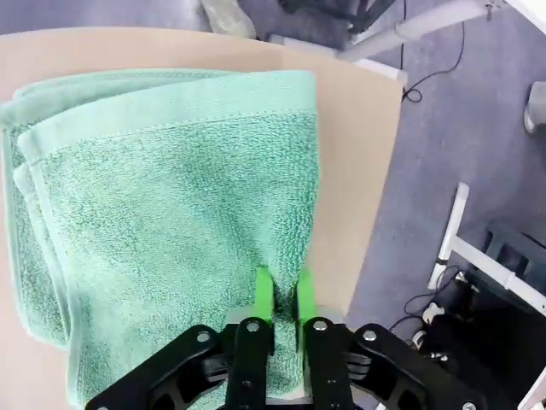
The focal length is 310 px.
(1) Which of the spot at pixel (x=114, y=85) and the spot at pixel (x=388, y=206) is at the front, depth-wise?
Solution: The spot at pixel (x=114, y=85).
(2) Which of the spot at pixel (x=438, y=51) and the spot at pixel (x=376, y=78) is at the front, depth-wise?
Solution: The spot at pixel (x=376, y=78).
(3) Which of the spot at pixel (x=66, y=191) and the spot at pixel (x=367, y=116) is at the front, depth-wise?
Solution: The spot at pixel (x=66, y=191).
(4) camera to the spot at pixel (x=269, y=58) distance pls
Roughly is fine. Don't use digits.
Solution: Fifteen centimetres.
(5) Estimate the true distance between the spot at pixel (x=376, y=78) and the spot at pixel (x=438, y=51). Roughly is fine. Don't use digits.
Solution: One hundred nineteen centimetres.
